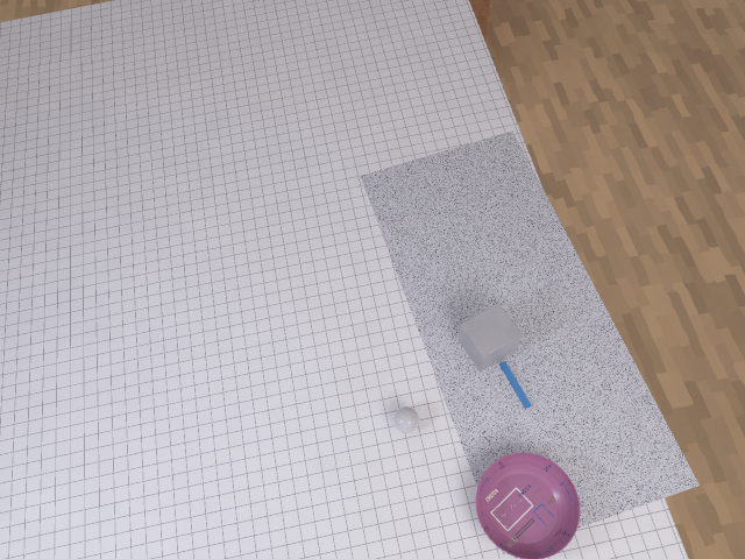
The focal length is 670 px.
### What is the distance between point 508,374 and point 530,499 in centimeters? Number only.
18.8

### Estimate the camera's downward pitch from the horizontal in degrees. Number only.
63

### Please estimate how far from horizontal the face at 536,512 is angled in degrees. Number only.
0

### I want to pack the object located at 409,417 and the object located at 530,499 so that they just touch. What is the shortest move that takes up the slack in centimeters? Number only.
11.9

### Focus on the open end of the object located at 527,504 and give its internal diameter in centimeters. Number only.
14.1

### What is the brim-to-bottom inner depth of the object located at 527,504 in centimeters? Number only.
3.6

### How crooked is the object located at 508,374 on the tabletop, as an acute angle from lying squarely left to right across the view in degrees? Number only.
65

